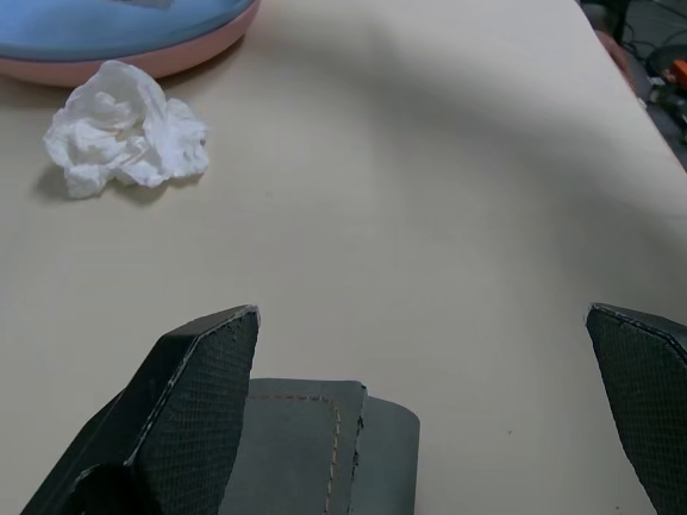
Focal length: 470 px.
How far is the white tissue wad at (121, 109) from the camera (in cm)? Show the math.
Physical span ≈ 5.6 cm
Edge pixels: (114, 61), (132, 183)
Span in pixels = √((132 - 114)² + (183 - 61)²) = 123 px
Distance from the camera = focal length · physical span / span in pixels = 470 · 5.6 / 123 = 21.4 cm
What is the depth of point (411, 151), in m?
0.24
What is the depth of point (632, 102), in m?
0.28
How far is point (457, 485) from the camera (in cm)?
13.9
